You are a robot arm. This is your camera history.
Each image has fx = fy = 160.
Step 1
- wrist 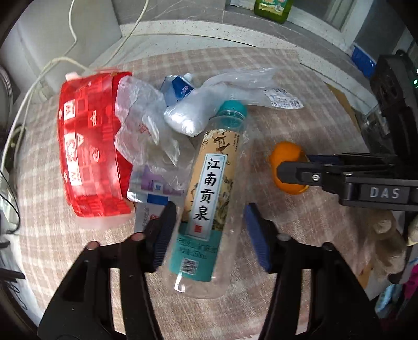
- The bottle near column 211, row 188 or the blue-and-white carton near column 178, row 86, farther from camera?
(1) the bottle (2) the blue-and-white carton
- 2
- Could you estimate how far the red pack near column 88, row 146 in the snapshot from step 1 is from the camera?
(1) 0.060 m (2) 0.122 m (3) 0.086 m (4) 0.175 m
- 2
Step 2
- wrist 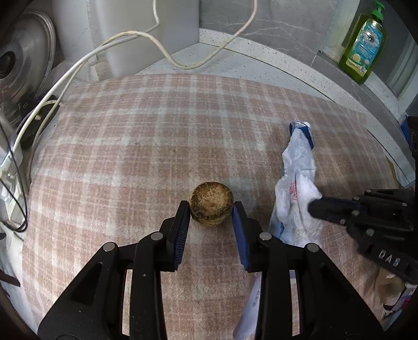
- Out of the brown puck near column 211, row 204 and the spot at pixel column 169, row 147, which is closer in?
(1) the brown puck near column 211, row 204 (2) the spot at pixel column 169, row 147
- 1
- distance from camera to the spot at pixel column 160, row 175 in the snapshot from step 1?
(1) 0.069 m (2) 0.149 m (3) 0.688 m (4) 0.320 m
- 2
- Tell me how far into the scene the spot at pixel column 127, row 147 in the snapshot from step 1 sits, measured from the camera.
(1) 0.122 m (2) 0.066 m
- 1
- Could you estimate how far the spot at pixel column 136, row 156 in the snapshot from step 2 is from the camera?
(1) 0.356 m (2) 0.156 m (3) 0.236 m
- 2
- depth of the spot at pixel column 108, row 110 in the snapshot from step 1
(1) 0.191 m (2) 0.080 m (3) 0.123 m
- 3
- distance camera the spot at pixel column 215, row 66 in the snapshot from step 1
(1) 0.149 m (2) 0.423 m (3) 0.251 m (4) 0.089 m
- 3
